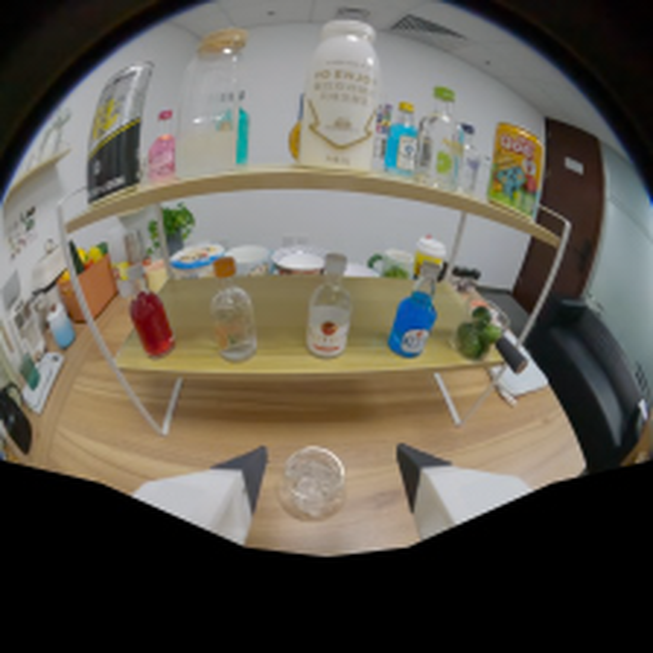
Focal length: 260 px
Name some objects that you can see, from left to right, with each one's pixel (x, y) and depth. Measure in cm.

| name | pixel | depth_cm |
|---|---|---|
| red liquid bottle | [150, 319] | 20.0 |
| pink bottle | [161, 155] | 18.6 |
| clear glass bottle | [231, 310] | 20.0 |
| two-tier wooden shelf | [281, 304] | 31.9 |
| clear glass cup | [310, 488] | 24.3 |
| clear glass bottle | [330, 307] | 21.3 |
| clear glass bottle | [400, 153] | 21.9 |
| blue liquid bottle | [415, 319] | 22.9 |
| yellow snack can | [429, 249] | 63.6 |
| clear glass bottle | [435, 132] | 13.0 |
| clear glass cup | [482, 325] | 24.3 |

